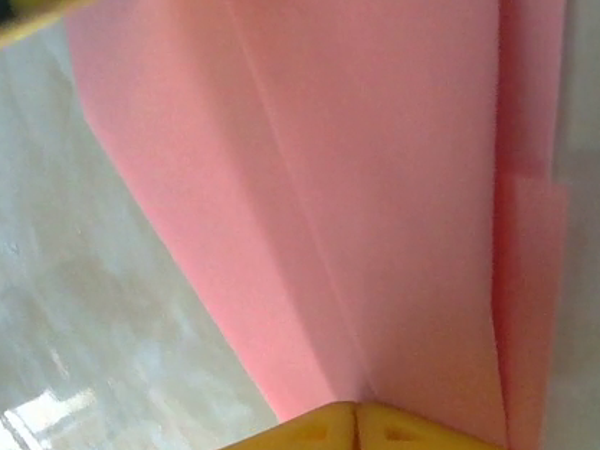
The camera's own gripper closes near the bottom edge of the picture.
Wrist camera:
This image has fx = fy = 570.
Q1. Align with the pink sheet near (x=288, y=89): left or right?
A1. Left.

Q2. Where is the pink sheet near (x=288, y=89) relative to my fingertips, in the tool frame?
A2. Left: 1.0 centimetres, up: 5.5 centimetres, forward: 0.8 centimetres.

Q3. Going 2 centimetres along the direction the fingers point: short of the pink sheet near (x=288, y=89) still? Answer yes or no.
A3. no

